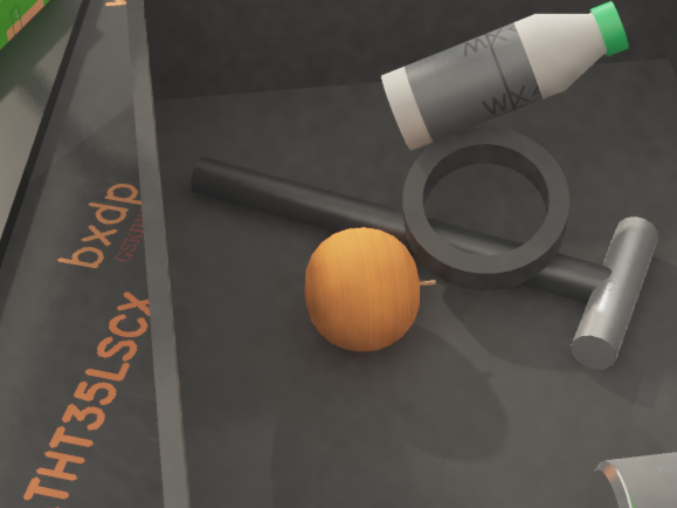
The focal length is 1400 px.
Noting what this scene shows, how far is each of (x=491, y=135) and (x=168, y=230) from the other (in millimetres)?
215

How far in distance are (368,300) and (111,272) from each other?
0.616 feet

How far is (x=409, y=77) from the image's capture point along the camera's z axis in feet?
2.761

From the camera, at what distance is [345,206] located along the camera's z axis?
885 mm

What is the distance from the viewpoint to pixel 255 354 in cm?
82.6

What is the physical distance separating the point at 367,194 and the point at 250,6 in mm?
155

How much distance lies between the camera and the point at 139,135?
708mm

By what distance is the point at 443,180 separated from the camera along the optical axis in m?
0.942

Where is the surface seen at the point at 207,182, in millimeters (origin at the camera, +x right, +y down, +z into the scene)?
(-85, -47, 909)

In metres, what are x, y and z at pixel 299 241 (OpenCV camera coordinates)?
(-0.025, -0.008, 0.897)

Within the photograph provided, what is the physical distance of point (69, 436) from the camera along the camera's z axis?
784 mm

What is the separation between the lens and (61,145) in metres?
0.969

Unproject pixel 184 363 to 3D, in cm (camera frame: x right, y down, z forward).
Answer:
(-9.0, 6.4, 82.0)

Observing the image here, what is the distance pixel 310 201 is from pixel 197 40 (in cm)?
16.3

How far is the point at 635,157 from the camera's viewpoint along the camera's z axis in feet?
3.156

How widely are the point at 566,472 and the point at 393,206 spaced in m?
0.234

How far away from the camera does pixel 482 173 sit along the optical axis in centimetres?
94.8
